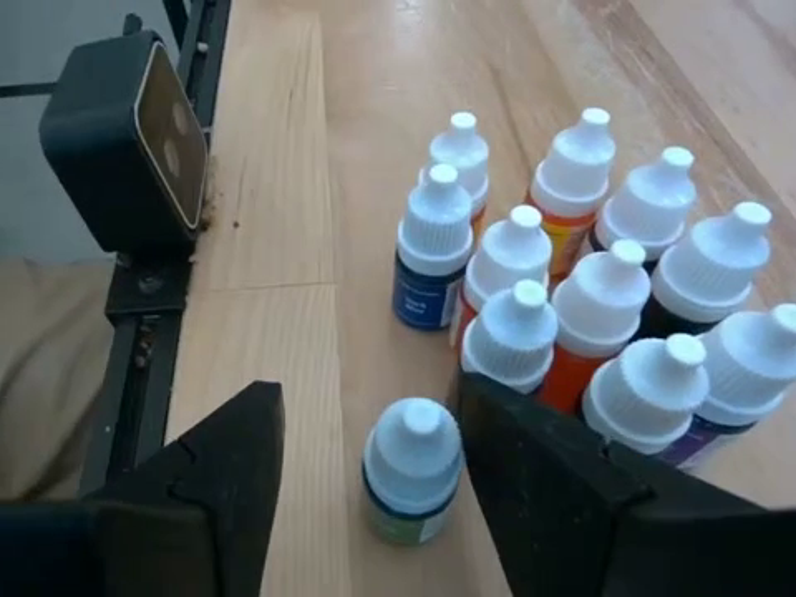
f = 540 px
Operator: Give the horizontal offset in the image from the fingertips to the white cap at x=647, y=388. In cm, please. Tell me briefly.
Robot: 4.5 centimetres to the right, approximately.
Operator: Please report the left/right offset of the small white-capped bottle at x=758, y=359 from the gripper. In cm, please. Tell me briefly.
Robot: Close to 6.6 centimetres to the right.
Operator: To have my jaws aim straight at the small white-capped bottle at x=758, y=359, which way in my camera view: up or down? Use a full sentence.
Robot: Shift up, then it points at the small white-capped bottle at x=758, y=359.
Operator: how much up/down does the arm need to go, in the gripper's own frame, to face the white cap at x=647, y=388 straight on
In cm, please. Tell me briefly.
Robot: Target offset 1.0 centimetres up.
